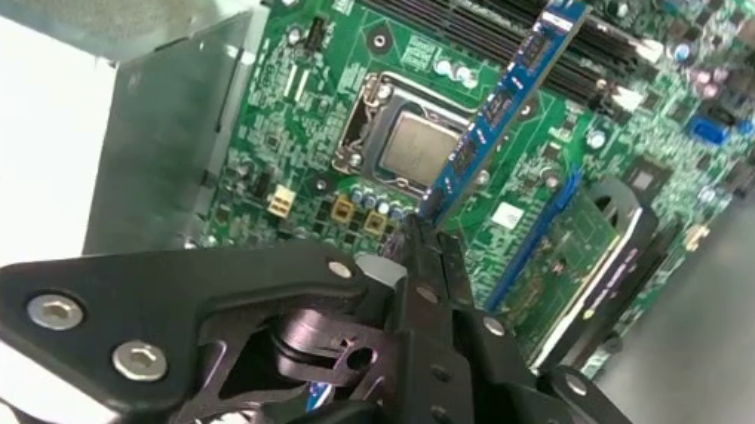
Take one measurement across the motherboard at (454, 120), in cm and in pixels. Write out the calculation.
Real size ≈ 24.7 cm
Edges: (255, 64), (735, 200)
Size in pixels = sqrt((735 - 255)^2 + (200 - 64)^2) = 499 px
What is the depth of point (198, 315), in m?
0.087
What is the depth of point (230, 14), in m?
0.240
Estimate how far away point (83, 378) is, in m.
0.068
